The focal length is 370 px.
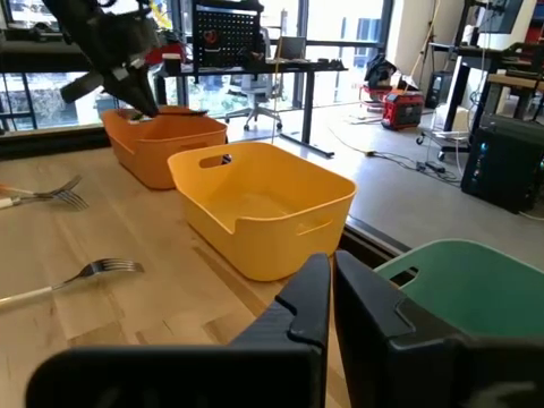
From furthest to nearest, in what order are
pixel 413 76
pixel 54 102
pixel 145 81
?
pixel 413 76
pixel 54 102
pixel 145 81

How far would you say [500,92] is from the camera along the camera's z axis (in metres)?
2.815

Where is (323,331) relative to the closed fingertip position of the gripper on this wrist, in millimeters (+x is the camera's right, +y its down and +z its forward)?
(-9, 3, -47)

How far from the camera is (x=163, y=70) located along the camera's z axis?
2.384 metres

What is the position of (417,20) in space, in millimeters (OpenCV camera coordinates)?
(2128, -2675, 5188)

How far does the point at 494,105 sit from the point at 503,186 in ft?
2.481

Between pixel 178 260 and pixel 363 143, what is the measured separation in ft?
11.984

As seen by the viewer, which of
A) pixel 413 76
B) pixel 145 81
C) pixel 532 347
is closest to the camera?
pixel 532 347

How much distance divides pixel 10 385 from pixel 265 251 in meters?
0.203

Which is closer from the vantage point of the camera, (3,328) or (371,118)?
(3,328)

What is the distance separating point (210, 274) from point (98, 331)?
0.108 metres

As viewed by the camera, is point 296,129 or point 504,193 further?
point 296,129

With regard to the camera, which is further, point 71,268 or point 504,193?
point 504,193

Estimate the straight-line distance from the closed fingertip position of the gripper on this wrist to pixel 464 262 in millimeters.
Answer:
232

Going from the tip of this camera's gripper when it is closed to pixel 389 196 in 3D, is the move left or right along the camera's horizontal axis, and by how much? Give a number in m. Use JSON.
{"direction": "right", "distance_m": 0.857}

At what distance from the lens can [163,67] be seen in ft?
7.811

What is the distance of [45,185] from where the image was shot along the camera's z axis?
1.782 feet

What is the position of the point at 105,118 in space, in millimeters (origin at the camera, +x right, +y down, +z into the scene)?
(-277, -143, 628)

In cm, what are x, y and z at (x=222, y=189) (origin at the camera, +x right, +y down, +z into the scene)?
(-6.6, -1.9, 50.2)

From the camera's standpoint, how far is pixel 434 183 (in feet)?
9.613

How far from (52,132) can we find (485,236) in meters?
2.304

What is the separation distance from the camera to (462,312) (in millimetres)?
299

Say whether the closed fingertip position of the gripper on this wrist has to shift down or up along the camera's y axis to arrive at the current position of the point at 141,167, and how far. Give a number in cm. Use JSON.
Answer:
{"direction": "up", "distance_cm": 7.1}

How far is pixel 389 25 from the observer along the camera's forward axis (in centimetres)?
504.5

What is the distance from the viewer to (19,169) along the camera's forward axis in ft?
1.948

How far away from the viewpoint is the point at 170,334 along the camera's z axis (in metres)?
0.297

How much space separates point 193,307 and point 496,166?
2855 mm
